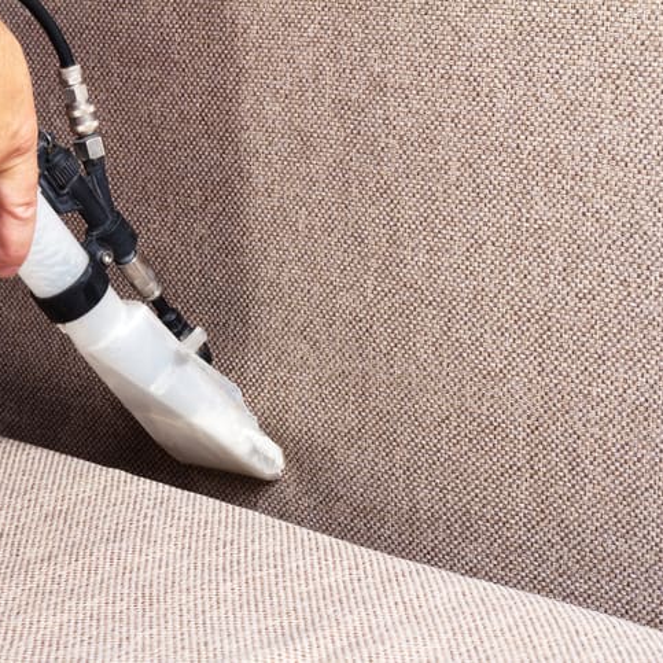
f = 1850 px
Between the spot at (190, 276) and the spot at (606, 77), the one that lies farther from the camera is the spot at (190, 276).
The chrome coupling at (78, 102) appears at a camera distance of 100.6 centimetres.
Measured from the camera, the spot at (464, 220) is 99.0 centimetres away.
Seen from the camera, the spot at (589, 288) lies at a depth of 96.1 centimetres.
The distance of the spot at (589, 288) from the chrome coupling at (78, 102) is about 29.0 centimetres.
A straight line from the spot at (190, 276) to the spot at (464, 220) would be 18.1 centimetres long.
